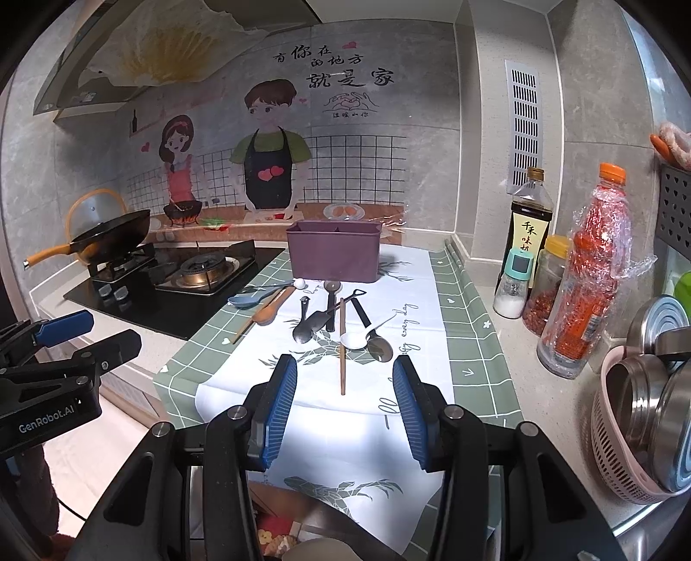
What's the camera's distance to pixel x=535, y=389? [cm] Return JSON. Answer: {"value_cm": 26.6}
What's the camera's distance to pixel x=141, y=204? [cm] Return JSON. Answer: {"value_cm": 85.8}
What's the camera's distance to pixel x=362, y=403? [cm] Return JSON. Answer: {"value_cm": 27.8}
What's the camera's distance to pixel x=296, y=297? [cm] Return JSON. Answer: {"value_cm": 49.3}
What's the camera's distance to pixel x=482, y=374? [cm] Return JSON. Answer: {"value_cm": 29.9}
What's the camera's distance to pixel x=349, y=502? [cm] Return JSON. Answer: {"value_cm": 24.2}
